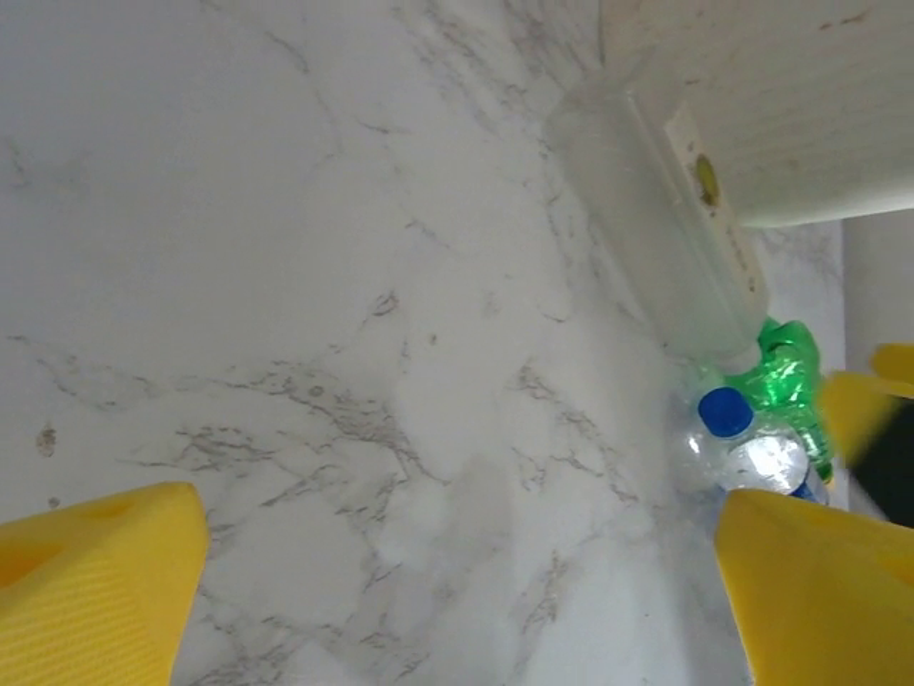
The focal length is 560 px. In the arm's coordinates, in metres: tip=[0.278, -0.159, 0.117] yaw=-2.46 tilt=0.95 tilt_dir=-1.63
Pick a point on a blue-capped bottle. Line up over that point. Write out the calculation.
Blue-capped bottle: at (757, 450)
Spot straight below the gripper: (223, 465)
Gap right in the picture ≈ 0.348 m
Gap up in the picture ≈ -0.006 m (measured parallel to the ground, though from here the point appears above the landing spot)
Picture right, in the arm's axes = (cos(yaw), sin(yaw)) = (cos(-2.46), sin(-2.46)) = (-0.777, -0.630)
Picture up, in the arm's axes = (-sin(yaw), cos(yaw)) = (0.630, -0.777)
Move = gap right × picture right + gap up × picture up = 0.348 × (-0.777, -0.630) + (-0.006) × (0.630, -0.777) = (-0.274, -0.215) m
New position = tip + move = (0.278, -0.159) + (-0.274, -0.215) = (0.004, -0.374) m
Distance to move = √((-0.274)² + (-0.215)²) = 0.348 m
Already lined up (within 0.02 m)? 0.348 ≥ 0.02, so no
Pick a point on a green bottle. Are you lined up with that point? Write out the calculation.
Green bottle: at (781, 386)
Spot straight below the gripper: (223, 465)
Gap right in the picture ≈ 0.358 m
Gap up in the picture ≈ 0.038 m
Picture right, in the arm's axes = (cos(yaw), sin(yaw)) = (cos(-2.46), sin(-2.46)) = (-0.777, -0.630)
Picture up, in the arm's axes = (-sin(yaw), cos(yaw)) = (0.630, -0.777)
Move = gap right × picture right + gap up × picture up = 0.358 × (-0.777, -0.630) + 0.038 × (0.630, -0.777) = (-0.254, -0.255) m
New position = tip + move = (0.278, -0.159) + (-0.254, -0.255) = (0.024, -0.414) m
Distance to move = √((-0.254)² + (-0.255)²) = 0.360 m
Lined up (within 0.02 m)? 0.360 ≥ 0.02, so no
